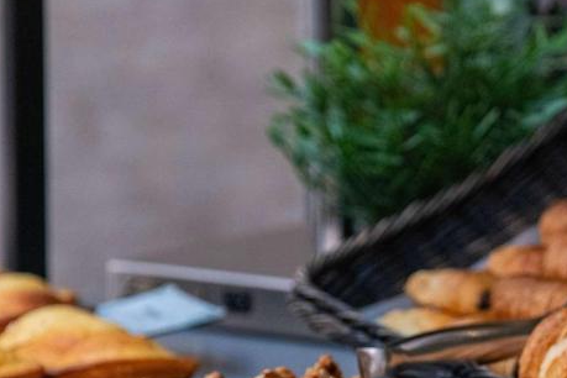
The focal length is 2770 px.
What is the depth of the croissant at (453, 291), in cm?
168.2
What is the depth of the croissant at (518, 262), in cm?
170.6
